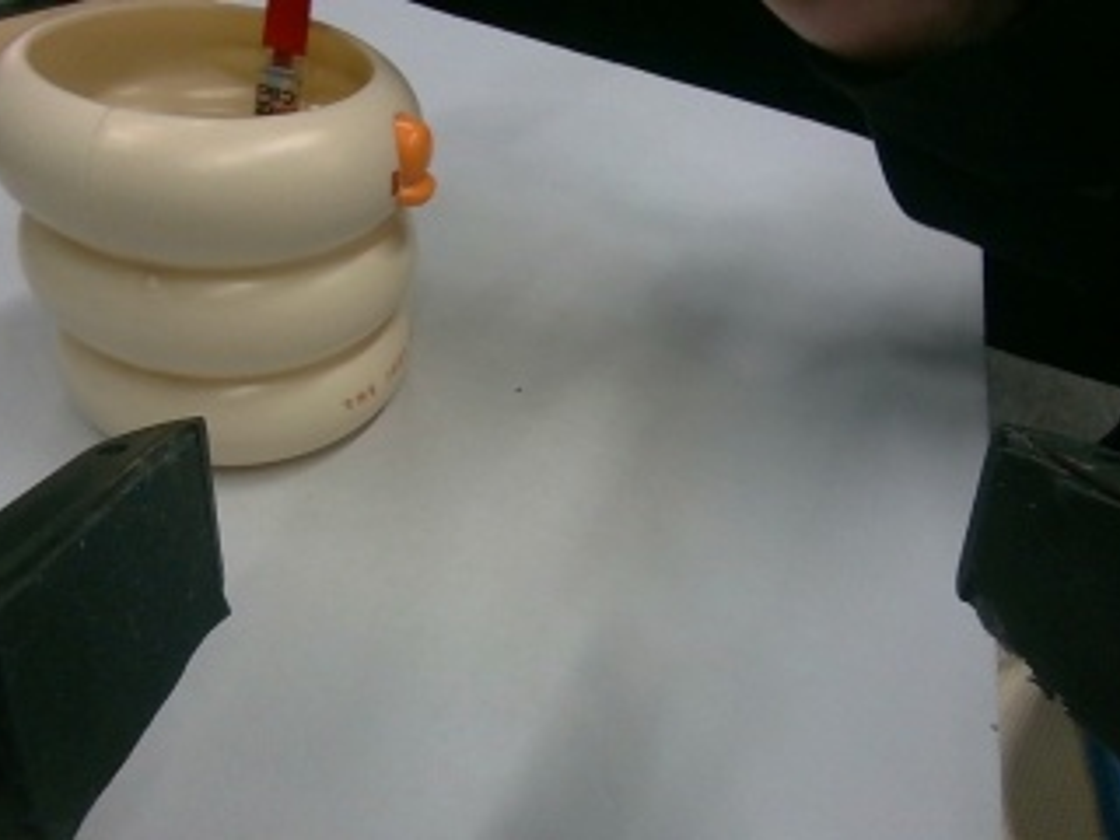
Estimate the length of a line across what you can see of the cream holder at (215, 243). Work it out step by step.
Real span ≈ 9.5 cm
Opposite edges: (19, 234), (411, 234)
Apparent span = 411 − 19 = 392 px
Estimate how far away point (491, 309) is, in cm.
29.5
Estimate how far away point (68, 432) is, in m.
0.219
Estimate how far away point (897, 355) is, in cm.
31.3
